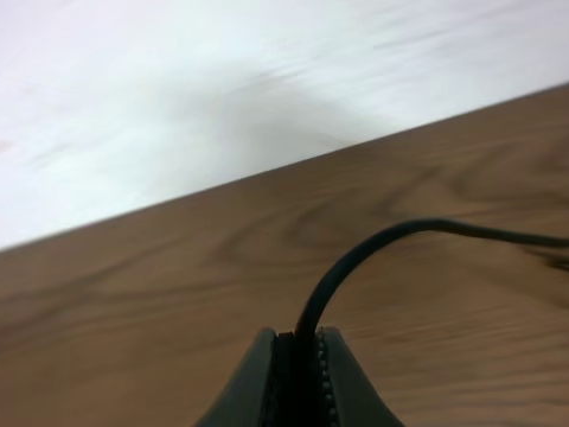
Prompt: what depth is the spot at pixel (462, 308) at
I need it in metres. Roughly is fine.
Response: Approximately 0.38 m.

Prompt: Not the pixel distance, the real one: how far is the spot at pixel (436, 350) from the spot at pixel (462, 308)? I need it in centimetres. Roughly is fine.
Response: Close to 5 cm.

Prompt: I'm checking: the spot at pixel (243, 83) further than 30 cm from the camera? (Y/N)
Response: Y

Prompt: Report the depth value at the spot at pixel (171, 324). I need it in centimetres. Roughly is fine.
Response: The depth is 45 cm.

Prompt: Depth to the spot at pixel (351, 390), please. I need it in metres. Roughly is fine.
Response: Maybe 0.06 m.

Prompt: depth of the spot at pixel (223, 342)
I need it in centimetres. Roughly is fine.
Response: Looks like 43 cm.

